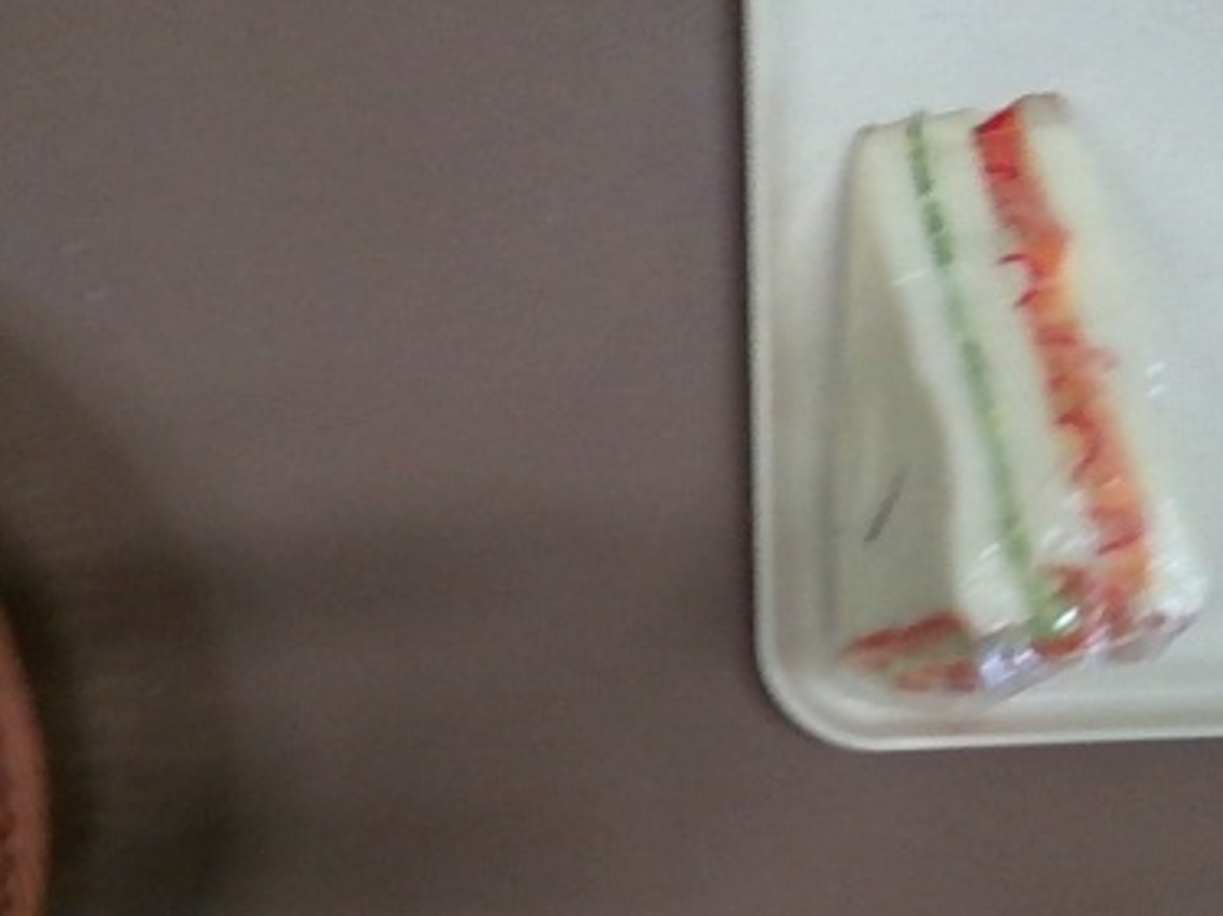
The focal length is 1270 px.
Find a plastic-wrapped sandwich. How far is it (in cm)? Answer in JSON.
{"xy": [1012, 546], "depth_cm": 24.6}
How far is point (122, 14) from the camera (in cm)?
32.8
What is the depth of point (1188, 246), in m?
0.317
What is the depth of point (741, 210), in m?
0.326
